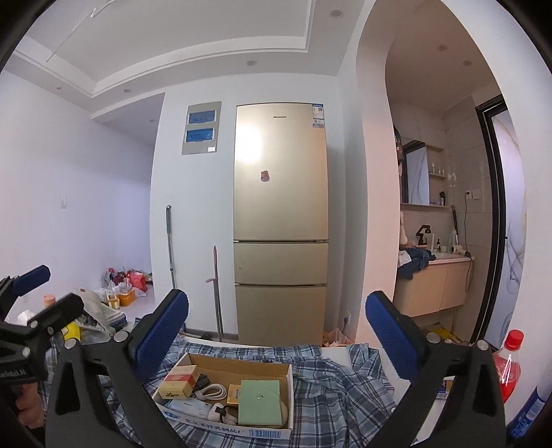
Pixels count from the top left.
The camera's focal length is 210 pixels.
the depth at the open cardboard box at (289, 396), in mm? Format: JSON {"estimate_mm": 309}
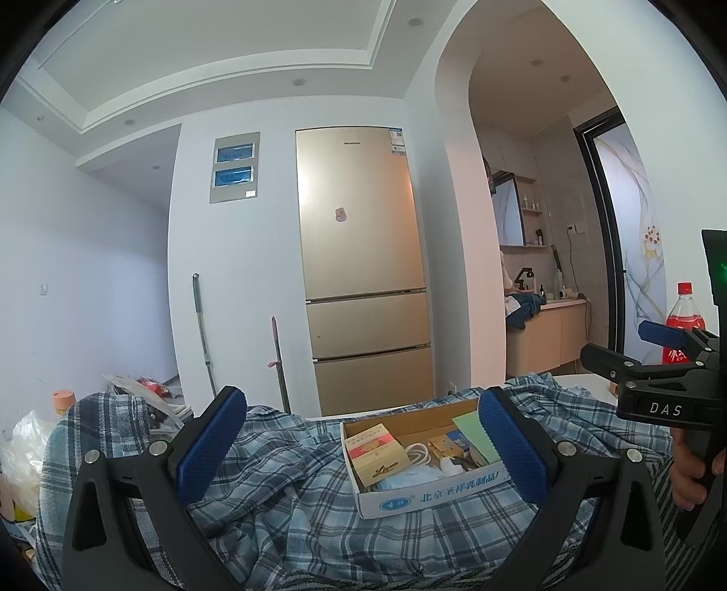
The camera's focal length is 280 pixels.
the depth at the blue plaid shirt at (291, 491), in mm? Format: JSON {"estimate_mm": 260}
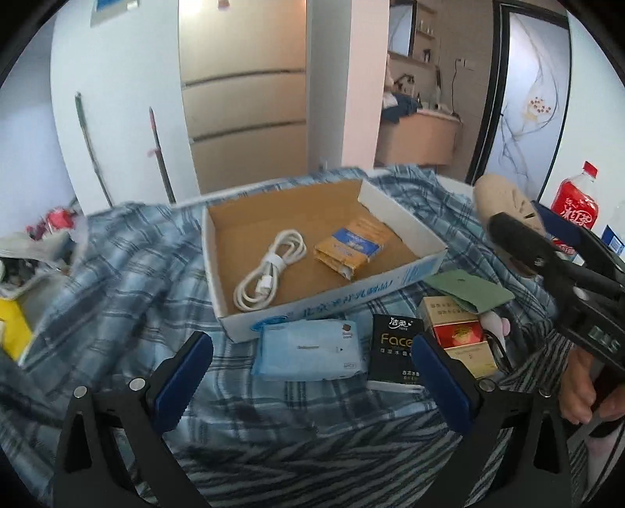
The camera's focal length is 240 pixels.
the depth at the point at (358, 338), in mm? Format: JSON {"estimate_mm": 173}
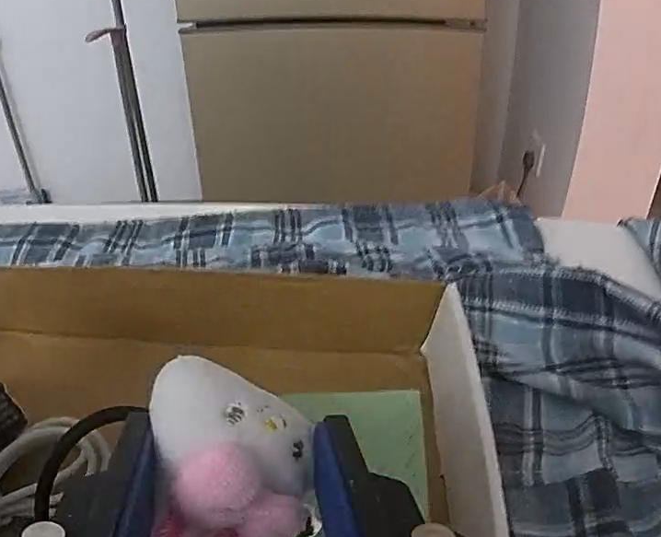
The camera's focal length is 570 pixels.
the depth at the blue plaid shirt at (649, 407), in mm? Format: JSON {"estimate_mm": 211}
